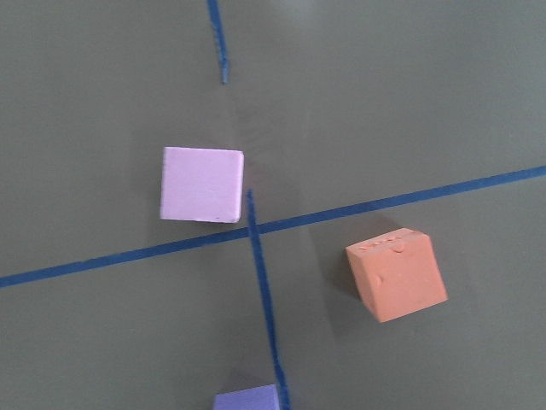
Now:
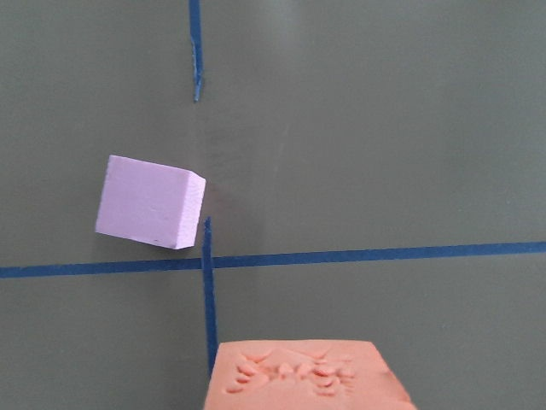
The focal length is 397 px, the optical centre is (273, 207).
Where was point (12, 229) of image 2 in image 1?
[66, 228]
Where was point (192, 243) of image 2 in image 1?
[240, 215]
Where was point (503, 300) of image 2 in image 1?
[511, 222]
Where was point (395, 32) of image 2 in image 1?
out of view
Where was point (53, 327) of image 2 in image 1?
[124, 310]
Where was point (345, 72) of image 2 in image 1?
[354, 36]
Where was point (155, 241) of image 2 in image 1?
[217, 218]
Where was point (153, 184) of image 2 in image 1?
[207, 168]
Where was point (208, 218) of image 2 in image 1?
[250, 190]
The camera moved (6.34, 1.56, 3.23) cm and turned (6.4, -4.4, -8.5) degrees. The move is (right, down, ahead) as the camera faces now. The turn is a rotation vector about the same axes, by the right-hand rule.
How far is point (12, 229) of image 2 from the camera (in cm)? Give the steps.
Same point in image 1: (66, 228)
Lens distortion: small
Without the rotation = (66, 228) rotated by (-6.4, 4.4, 8.5) degrees = (98, 243)
Shift in x = 98 - 12 = 86 px
Pixels from centre = 98 - 273 = -175 px
Depth = (focal length * move right - pixels from centre * move ahead) / shift = (397 * 6.34 - (-175) * 3.23) / 86 = (2516.98 - (-565.25)) / 86 = 3082.23 / 86 = 35.8 cm
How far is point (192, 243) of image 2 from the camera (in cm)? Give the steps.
Same point in image 1: (240, 215)
Lens distortion: small
Without the rotation = (240, 215) rotated by (-6.4, 4.4, 8.5) degrees = (266, 257)
Shift in x = 266 - 192 = 74 px
Pixels from centre = 266 - 273 = -7 px
Depth = (focal length * move right - pixels from centre * move ahead) / shift = (397 * 6.34 - (-7) * 3.23) / 74 = (2516.98 - (-22.61)) / 74 = 2539.59 / 74 = 34.3 cm
